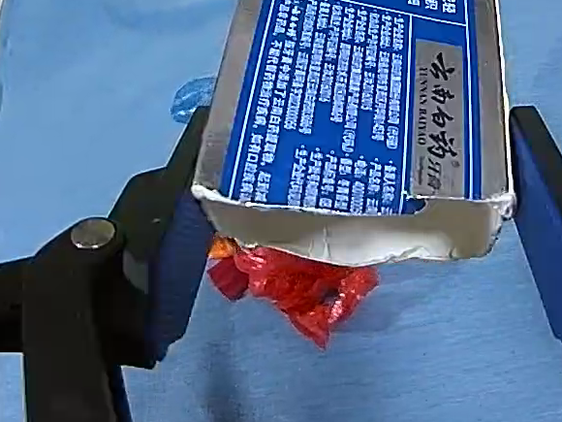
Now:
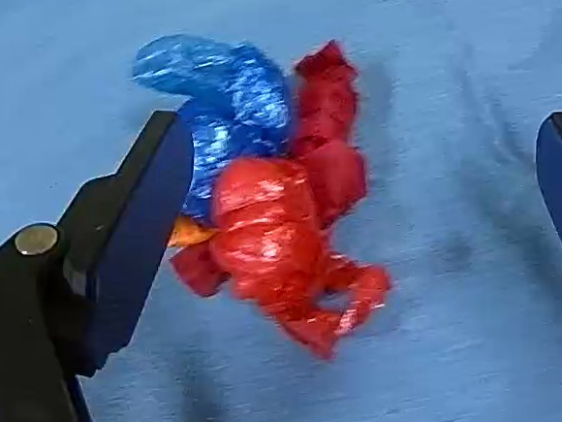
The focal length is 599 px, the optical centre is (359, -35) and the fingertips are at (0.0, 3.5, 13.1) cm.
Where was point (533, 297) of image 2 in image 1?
[518, 296]
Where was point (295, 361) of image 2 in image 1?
[305, 351]
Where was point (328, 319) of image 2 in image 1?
[324, 311]
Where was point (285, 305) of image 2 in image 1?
[294, 301]
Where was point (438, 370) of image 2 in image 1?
[430, 361]
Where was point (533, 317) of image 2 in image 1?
[517, 315]
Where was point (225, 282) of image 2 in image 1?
[248, 286]
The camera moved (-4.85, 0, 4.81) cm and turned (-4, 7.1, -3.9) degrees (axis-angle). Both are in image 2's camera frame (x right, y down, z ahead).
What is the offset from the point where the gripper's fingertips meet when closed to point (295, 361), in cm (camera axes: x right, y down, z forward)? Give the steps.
Match in image 1: (305, 351)
Lens distortion: large, but it mostly cancels out here
Corrected for the turn = (305, 351) rotated by (4, -7.1, 3.9) degrees = (208, 295)
Disparity in x = 208 - 295 = -87 px
Pixels from centre = 208 - 359 = -151 px
Depth = (focal length * move right - pixels from centre * move ahead) / disparity = (599 * (-4.85) - (-151) * 4.81) / (-87) = (-2905.15 - (-726.31)) / (-87) = -2178.84 / (-87) = 25.0 cm
Right of the camera ≈ -3.2 cm
Down from the camera ≈ 19.7 cm
Offset = (right, down, depth) - fingertips = (-3.2, 19.7, 25.0) - (0.0, 3.5, 13.1) = (-3.2, 16.2, 11.9) cm
Between the fingers? no
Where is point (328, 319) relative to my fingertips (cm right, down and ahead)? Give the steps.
Match in image 1: (324, 311)
Lens distortion: large, but it mostly cancels out here
Corrected for the turn = (324, 311) rotated by (4, -7.1, 3.9) degrees = (230, 257)
Disparity in x = 230 - 328 = -98 px
Pixels from centre = 230 - 359 = -129 px
Depth = (focal length * move right - pixels from centre * move ahead) / disparity = (599 * (-4.85) - (-129) * 4.81) / (-98) = (-2905.15 - (-620.49)) / (-98) = -2284.66 / (-98) = 23.3 cm
Right of the camera ≈ -1.4 cm
Down from the camera ≈ 15.7 cm
Offset = (right, down, depth) - fingertips = (-1.4, 15.7, 23.3) - (0.0, 3.5, 13.1) = (-1.4, 12.2, 10.2) cm
Between the fingers? no
